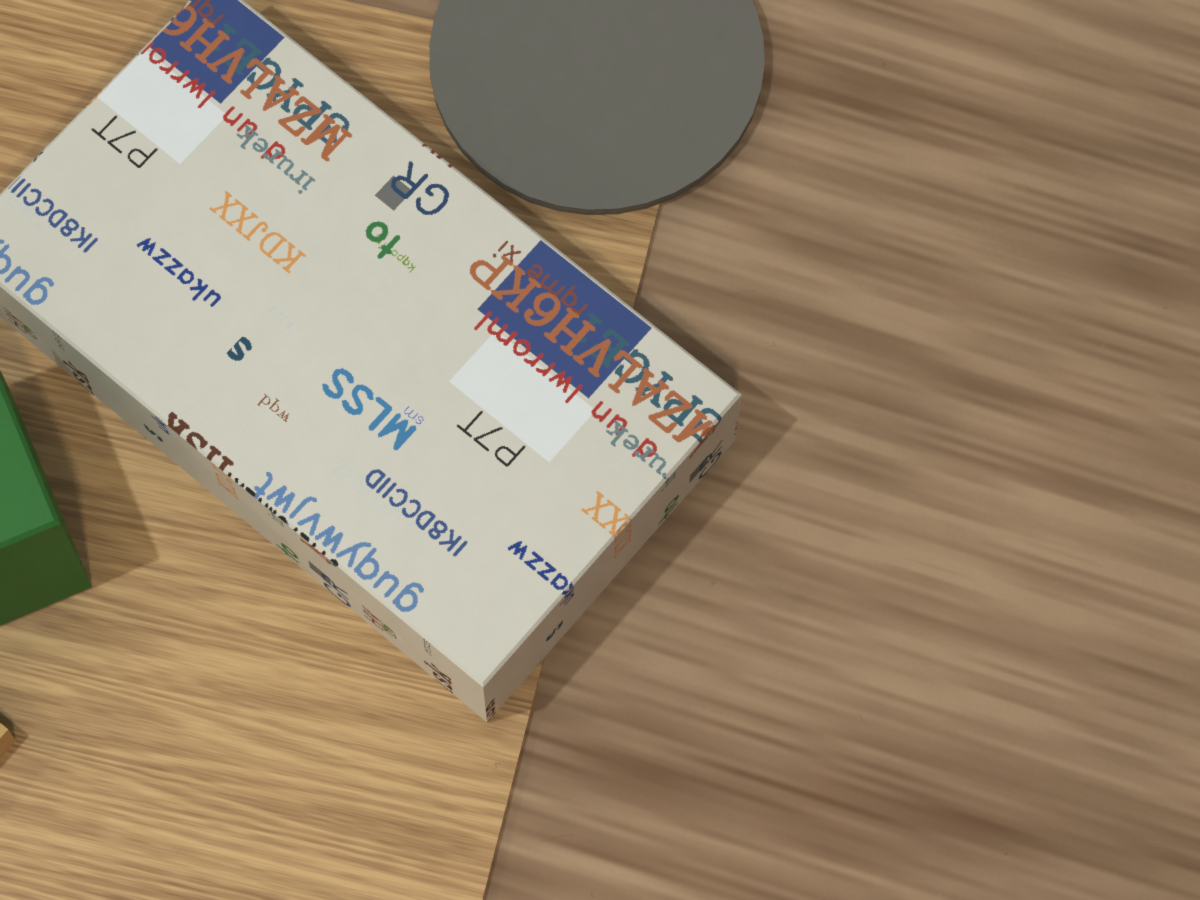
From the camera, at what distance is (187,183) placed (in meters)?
0.85

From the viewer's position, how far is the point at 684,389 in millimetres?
835

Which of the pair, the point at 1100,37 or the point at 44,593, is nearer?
the point at 44,593

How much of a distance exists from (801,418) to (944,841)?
0.12 m

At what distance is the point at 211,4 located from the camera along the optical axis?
0.87m

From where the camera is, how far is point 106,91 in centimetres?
86.0

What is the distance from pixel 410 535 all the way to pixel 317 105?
11.8 centimetres

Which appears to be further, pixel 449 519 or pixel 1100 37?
pixel 1100 37

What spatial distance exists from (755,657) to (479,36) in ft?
0.61

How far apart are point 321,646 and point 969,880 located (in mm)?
174

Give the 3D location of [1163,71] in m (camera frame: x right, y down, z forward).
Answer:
(0.153, -0.103, 0.907)

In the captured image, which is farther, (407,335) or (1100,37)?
(1100,37)

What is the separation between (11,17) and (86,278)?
0.335ft

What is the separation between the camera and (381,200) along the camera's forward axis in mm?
851

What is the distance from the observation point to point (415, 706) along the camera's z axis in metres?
0.85

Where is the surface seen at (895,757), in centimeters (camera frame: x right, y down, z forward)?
(7.5, 7.8, 84.7)

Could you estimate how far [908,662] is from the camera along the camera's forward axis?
85.4 centimetres

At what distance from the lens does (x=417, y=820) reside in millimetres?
838

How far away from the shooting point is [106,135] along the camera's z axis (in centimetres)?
85.6

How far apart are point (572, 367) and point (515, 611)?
0.07 meters

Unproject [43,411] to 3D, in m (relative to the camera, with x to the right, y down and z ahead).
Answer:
(-0.145, -0.010, 0.872)
